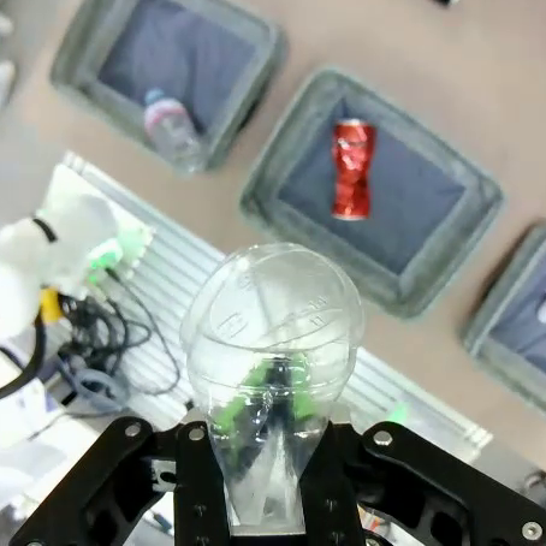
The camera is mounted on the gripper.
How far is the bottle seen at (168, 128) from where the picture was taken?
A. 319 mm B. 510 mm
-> B.
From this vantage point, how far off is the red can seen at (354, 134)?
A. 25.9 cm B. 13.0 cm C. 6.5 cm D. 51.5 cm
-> D.
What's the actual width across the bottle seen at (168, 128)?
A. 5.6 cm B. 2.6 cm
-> A.
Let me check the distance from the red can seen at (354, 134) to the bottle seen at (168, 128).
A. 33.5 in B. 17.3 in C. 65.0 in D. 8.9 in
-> D.
